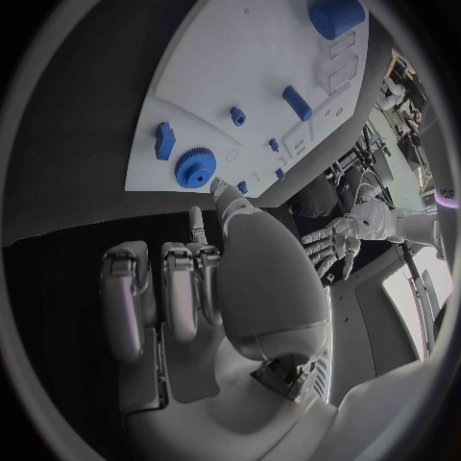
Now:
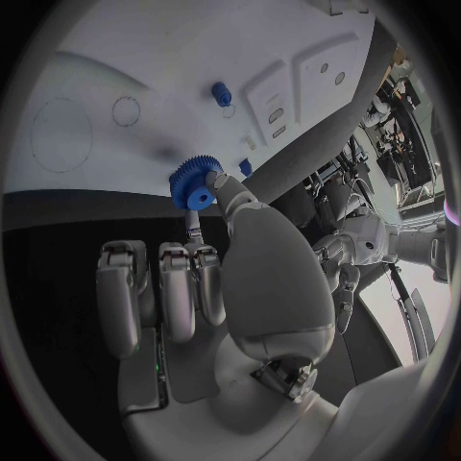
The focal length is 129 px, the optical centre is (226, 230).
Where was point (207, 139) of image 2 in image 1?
[262, 163]
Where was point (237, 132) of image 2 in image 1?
[277, 156]
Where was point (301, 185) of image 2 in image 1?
[322, 176]
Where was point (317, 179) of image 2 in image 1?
[337, 168]
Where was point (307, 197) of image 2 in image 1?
[329, 186]
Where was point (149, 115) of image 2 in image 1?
[241, 156]
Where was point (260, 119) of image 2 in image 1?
[290, 148]
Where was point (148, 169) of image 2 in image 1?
[231, 180]
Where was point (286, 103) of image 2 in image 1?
[304, 136]
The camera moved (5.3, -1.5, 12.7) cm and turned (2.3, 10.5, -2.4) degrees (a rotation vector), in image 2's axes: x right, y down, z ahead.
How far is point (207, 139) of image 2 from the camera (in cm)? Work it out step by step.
In image 1: (262, 163)
Lens distortion: too large to triangulate
Depth by eye ≈ 13.5 cm
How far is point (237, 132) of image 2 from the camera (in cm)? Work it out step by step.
In image 1: (277, 156)
Lens distortion: too large to triangulate
Depth by eye ≈ 14.6 cm
